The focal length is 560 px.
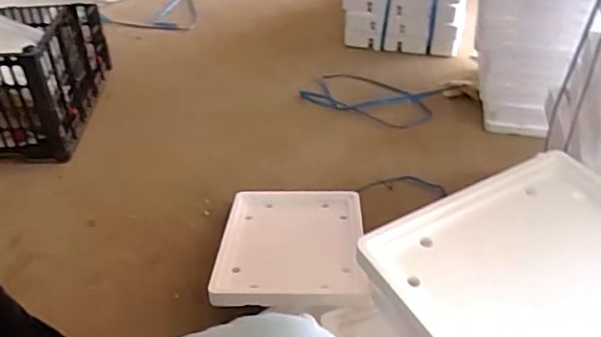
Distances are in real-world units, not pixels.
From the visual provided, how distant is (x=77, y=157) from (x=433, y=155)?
0.856m

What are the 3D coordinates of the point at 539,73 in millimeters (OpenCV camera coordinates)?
(543, -216, 1283)

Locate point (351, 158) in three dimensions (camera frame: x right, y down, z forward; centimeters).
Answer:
(12.6, -2.4, 139.4)

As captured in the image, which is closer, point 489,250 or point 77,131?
point 489,250

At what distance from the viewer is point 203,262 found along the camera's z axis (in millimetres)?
1088

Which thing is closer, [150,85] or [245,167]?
[245,167]

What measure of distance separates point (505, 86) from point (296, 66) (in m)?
0.643

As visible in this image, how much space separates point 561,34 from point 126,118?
1115 millimetres

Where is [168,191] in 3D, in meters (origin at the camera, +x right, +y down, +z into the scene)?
(-0.296, 0.051, 1.260)

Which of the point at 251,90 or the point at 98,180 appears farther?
the point at 251,90

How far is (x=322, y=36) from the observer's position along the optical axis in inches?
67.77

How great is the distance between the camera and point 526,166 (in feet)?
2.501

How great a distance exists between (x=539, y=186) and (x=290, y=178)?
73.8cm

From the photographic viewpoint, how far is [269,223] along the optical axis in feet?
3.762

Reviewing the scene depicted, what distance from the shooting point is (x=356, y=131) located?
1.441m

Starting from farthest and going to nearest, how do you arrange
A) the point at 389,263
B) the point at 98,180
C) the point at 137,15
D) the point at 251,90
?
the point at 137,15 → the point at 251,90 → the point at 98,180 → the point at 389,263

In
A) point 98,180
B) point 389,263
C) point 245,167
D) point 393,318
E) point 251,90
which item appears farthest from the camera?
point 251,90

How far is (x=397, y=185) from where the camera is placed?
1262 mm

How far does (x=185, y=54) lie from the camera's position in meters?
1.734

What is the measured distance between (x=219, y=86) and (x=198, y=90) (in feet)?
0.218

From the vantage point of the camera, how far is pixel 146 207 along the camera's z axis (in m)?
1.223

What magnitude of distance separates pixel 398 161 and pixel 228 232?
1.583ft

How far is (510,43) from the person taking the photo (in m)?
1.251
